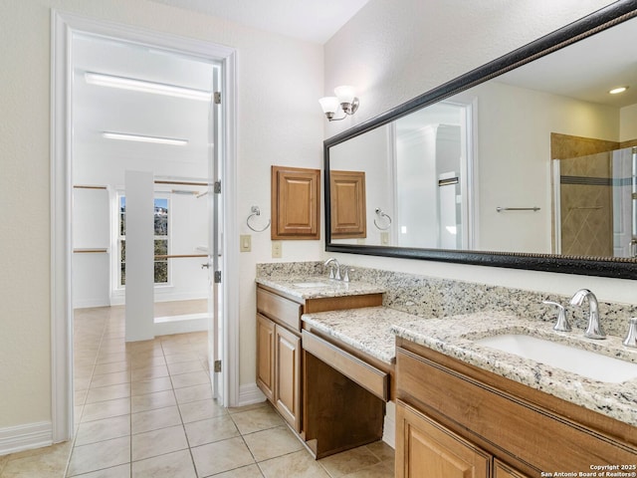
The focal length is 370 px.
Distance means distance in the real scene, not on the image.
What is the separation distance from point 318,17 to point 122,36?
50.0 inches

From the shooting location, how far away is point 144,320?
419 cm

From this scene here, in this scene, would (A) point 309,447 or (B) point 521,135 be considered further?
(A) point 309,447

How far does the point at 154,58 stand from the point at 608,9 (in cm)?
291

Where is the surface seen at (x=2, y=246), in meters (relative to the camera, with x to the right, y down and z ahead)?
(-1.74, 0.04, 2.04)

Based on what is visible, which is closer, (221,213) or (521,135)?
(521,135)

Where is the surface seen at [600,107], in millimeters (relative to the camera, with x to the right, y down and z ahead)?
(919, -430, 1203)

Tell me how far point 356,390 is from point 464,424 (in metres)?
1.18

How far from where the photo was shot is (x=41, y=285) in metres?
2.11

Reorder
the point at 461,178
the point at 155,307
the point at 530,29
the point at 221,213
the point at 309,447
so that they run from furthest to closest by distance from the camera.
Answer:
the point at 155,307
the point at 221,213
the point at 309,447
the point at 461,178
the point at 530,29

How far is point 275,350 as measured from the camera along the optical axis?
91.0 inches

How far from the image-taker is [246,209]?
264 centimetres

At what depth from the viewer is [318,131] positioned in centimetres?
289

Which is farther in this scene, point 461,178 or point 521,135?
point 461,178

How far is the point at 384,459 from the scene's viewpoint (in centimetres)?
199

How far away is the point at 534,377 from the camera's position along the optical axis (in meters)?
0.81

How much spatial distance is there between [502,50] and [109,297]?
6405mm

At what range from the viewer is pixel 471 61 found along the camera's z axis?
65.4 inches

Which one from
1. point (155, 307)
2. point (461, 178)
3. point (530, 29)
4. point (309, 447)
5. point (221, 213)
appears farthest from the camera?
point (155, 307)

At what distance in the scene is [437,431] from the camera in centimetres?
107

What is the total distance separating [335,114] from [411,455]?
2.22 m

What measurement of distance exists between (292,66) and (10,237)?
214 centimetres

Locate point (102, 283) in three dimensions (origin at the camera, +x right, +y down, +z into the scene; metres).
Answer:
(-3.53, 0.72, 6.02)
